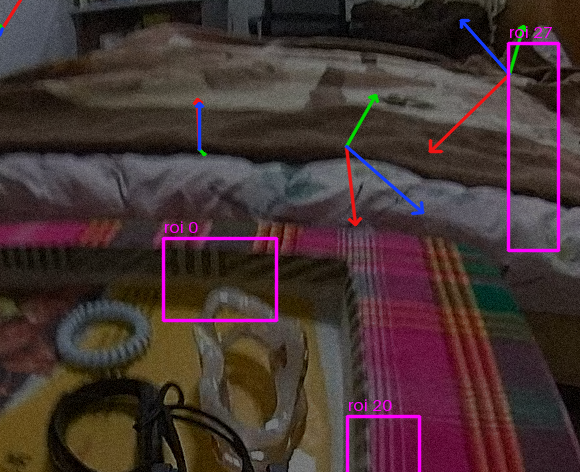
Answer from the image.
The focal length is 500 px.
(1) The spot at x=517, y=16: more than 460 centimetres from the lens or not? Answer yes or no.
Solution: No.
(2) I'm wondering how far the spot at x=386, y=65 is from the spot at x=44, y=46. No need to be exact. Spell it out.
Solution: One hundred sixty-two centimetres.
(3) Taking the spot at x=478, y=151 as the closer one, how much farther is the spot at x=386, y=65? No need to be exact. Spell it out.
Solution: Seventy-six centimetres.
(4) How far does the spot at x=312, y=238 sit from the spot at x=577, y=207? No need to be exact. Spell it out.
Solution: Fifty-two centimetres.
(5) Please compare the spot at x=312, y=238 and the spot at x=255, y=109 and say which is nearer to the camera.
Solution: The spot at x=312, y=238.
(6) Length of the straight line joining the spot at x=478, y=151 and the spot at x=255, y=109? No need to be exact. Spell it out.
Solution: Forty centimetres.
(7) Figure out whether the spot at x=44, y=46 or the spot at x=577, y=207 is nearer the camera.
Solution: The spot at x=577, y=207.
